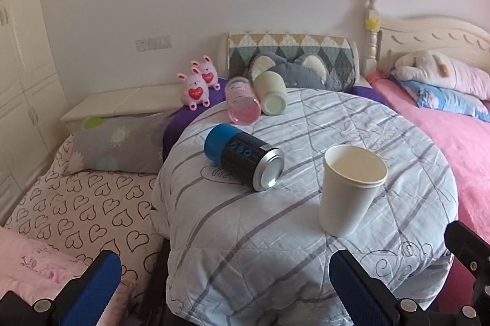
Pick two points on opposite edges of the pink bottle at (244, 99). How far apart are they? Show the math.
Real size ≈ 6.2 cm
Opposite edges: (226, 103), (256, 98)
Apparent size = sqrt((256 - 226)^2 + (103 - 98)^2) = 30 px
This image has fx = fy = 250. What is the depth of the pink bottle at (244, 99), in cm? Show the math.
Distance = focal length * real size / apparent size = 250 * 6.2 / 30 = 51.7 cm
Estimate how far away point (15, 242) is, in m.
0.59
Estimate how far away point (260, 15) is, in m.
1.19
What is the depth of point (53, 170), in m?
1.25
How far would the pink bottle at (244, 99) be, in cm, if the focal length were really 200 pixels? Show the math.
Distance = focal length * real size / apparent size = 200 * 6.2 / 30 = 41.3 cm
